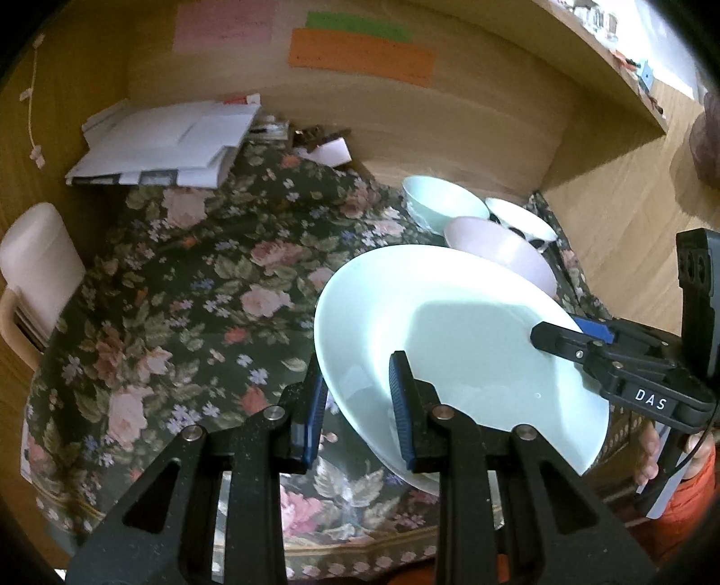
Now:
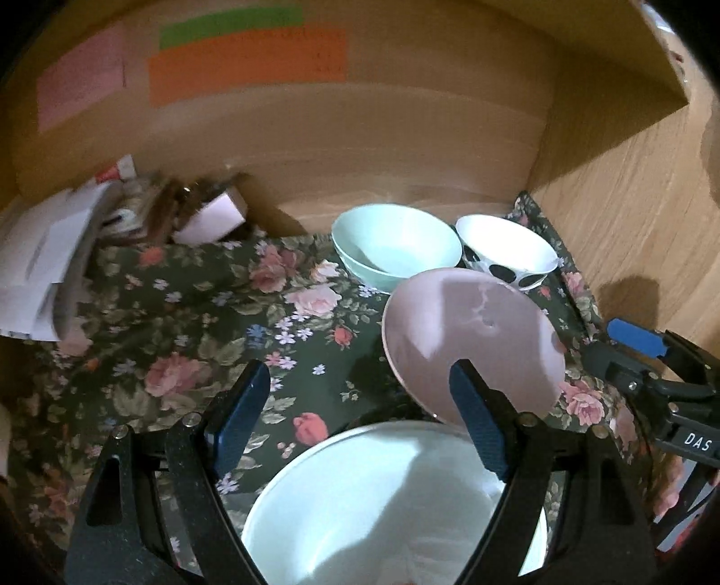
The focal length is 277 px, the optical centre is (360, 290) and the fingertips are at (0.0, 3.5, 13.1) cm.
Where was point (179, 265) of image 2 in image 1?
[306, 174]
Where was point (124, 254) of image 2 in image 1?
[270, 153]
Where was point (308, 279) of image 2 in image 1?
[378, 216]
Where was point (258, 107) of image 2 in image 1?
[367, 89]
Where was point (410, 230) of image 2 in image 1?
[453, 198]
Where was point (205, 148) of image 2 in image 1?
[321, 107]
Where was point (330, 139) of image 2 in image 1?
[410, 123]
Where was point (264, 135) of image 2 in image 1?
[367, 109]
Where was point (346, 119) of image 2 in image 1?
[424, 113]
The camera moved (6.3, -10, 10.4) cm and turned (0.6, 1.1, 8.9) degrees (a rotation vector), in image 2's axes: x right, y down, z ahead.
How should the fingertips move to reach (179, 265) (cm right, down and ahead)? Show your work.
Match in image 1: (306, 174)
Lens distortion: too large to triangulate
Depth ≈ 19.5 cm
Right of the camera ≈ -15.1 cm
Down from the camera ≈ -2.1 cm
Offset = (right, down, depth) - fingertips = (-15.1, -2.1, 19.5) - (0.0, 3.5, 13.1) = (-15.1, -5.6, 6.4) cm
Between the fingers? no
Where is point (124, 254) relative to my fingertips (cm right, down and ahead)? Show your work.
Match in image 1: (270, 153)
Lens distortion: too large to triangulate
Depth ≈ 15.8 cm
Right of the camera ≈ -18.6 cm
Down from the camera ≈ -2.9 cm
Offset = (right, down, depth) - fingertips = (-18.6, -2.9, 15.8) - (0.0, 3.5, 13.1) = (-18.6, -6.4, 2.7) cm
Between the fingers? no
